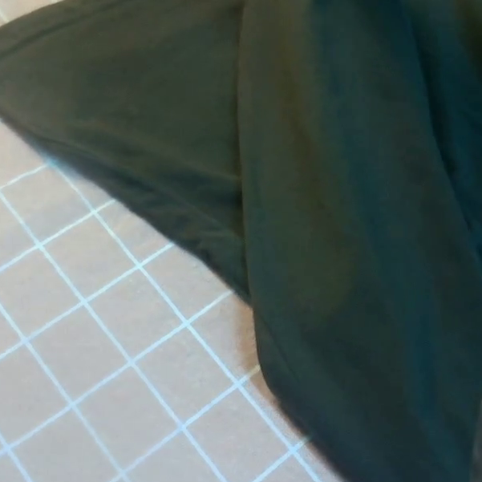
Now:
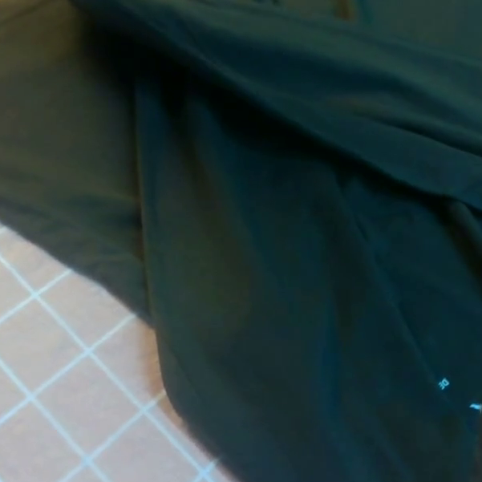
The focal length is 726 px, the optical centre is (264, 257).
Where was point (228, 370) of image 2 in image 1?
[322, 351]
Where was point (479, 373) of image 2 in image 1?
out of view
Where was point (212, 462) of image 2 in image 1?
[302, 440]
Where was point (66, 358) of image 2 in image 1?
[165, 328]
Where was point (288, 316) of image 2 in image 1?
[384, 302]
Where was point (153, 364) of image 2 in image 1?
[248, 340]
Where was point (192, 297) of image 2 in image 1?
[289, 277]
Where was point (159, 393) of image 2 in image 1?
[253, 368]
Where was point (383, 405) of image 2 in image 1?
[478, 399]
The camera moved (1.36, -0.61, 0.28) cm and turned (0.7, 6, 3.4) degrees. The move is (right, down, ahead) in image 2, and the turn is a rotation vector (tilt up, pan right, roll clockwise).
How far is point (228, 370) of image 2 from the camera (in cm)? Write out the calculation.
Match in image 1: (322, 351)
Lens distortion: small
With the camera's turn undone = (322, 351) rotated by (-0.7, -6, -3.4) degrees = (252, 358)
Parallax in x = 252 - 228 = 24 px
Pixels from centre = 252 - 264 = -12 px
Depth = (focal length × move right - pixels from centre × move ahead) / parallax = (726 × 1.36 - (-12) × 0.28) / 24 = (987.36 - (-3.36)) / 24 = 990.72 / 24 = 41.3 cm
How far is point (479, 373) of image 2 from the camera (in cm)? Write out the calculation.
Match in image 1: out of view, so can't triangulate
Depth by eye ≈ 45.0 cm
